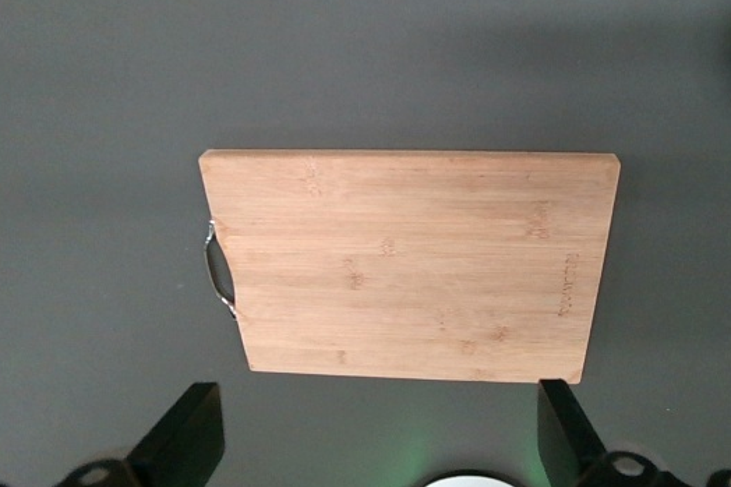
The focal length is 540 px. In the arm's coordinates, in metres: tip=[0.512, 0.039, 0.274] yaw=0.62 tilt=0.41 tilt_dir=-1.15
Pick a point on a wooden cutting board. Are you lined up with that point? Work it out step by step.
Wooden cutting board: at (381, 264)
Where the gripper would land: (432, 116)
Gap right in the image ≈ -0.044 m
Gap up in the image ≈ -0.129 m
Image right, in the arm's axes = (cos(yaw), sin(yaw)) = (cos(0.62), sin(0.62)) = (0.814, 0.581)
Image up, in the arm's axes = (-sin(yaw), cos(yaw)) = (-0.581, 0.814)
Move = gap right × image right + gap up × image up = -0.044 × (0.814, 0.581) + (-0.129) × (-0.581, 0.814) = (0.039, -0.131) m
New position = tip + move = (0.512, 0.039) + (0.039, -0.131) = (0.551, -0.092) m
Distance to move = √(0.039² + (-0.131)²) = 0.137 m
Lined up (within 0.02 m)? 0.137 ≥ 0.02, so no
